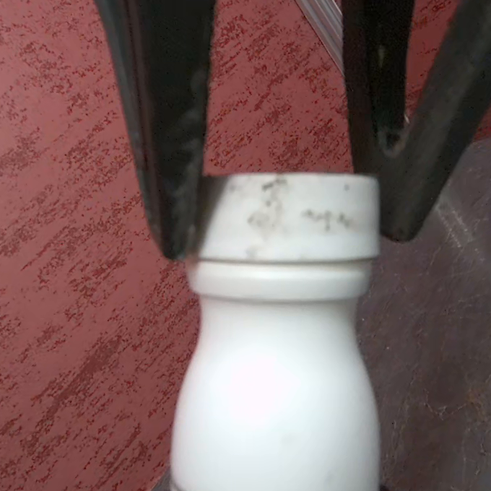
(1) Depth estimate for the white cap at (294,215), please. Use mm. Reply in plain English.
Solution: From where the picture was taken, the white cap at (294,215) is about 66 mm away.
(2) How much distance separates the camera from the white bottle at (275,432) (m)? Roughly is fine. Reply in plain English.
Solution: From the lens, the white bottle at (275,432) is about 0.07 m away.
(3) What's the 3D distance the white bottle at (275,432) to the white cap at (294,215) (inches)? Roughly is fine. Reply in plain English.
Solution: The 3D distance between the white bottle at (275,432) and the white cap at (294,215) comes to 1 in.
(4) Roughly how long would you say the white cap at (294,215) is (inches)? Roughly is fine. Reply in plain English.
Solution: In real life, the white cap at (294,215) is about 1 in long.
